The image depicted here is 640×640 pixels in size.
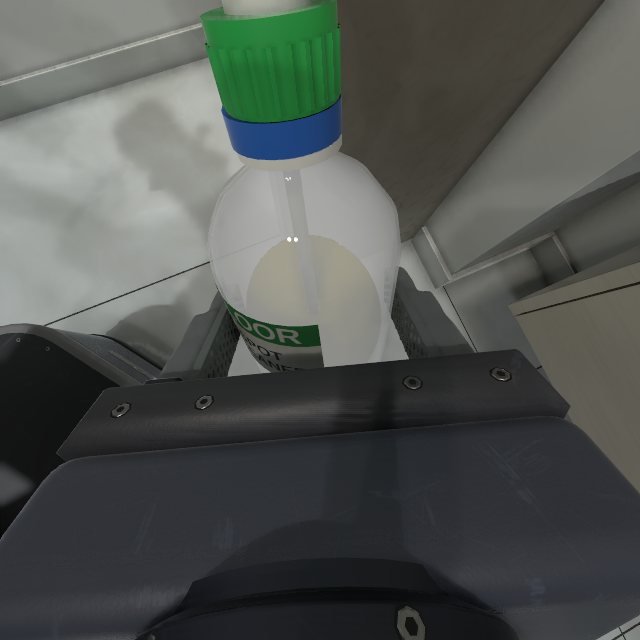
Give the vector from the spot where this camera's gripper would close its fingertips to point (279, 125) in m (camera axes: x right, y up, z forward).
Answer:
(-0.007, 0.034, -0.087)

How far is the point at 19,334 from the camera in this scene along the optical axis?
1.607ft

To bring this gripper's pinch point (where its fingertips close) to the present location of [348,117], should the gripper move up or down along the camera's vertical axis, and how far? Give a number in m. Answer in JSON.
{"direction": "up", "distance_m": 0.187}

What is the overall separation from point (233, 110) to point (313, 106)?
0.021 m

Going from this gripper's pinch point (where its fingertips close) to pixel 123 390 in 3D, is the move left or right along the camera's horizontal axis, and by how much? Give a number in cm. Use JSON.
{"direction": "left", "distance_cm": 4.8}

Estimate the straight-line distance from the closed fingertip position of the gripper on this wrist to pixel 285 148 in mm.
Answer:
88

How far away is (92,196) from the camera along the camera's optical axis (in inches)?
31.51

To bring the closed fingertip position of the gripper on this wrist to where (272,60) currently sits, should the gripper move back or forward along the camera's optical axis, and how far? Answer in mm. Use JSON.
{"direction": "back", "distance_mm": 97}

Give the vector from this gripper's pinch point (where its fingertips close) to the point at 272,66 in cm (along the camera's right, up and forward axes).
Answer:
(-0.7, 4.1, -9.7)

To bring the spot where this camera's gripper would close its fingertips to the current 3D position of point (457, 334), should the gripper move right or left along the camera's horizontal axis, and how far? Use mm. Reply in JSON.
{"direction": "right", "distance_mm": 52}

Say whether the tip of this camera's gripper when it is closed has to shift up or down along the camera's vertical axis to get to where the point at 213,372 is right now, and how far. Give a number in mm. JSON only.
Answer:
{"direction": "down", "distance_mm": 35}

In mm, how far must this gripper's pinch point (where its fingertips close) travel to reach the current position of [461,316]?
734

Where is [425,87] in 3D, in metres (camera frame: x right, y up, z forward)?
(0.108, 0.237, 0.303)

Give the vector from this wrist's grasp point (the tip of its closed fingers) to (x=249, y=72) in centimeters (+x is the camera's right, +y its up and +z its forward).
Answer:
(-1.2, 4.1, -9.5)

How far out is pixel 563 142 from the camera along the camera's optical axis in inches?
14.96

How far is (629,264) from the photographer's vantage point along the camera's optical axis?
0.285 meters

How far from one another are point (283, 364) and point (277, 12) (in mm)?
109

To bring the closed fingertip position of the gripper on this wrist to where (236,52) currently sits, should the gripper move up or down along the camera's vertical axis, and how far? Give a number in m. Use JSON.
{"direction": "up", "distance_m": 0.044}

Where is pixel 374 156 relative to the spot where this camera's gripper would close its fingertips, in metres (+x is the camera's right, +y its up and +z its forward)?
(0.073, 0.193, 0.217)
